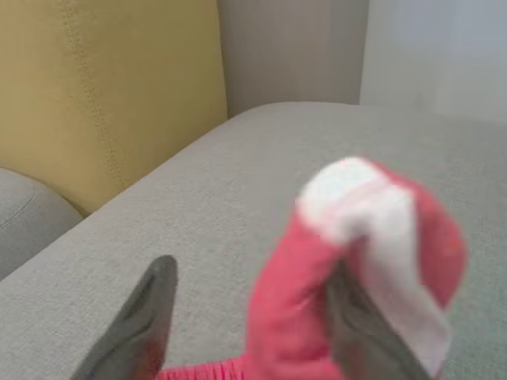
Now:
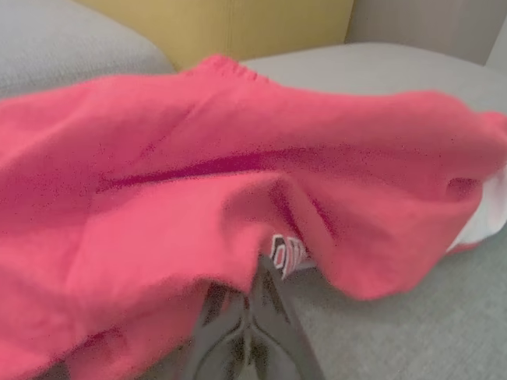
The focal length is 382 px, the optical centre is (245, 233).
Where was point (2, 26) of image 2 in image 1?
out of view
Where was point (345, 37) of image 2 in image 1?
[224, 101]
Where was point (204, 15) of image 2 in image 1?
[72, 141]
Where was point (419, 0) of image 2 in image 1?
[282, 52]
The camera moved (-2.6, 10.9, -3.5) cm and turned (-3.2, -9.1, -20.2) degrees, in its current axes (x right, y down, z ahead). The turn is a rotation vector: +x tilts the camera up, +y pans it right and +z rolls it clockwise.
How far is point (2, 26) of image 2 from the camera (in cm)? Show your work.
Match in image 1: out of view, so can't triangulate
Depth by eye: about 53.7 cm
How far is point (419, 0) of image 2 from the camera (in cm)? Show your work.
Match in image 1: (282, 52)
Lens distortion: too large to triangulate
Depth by eye: about 60.3 cm
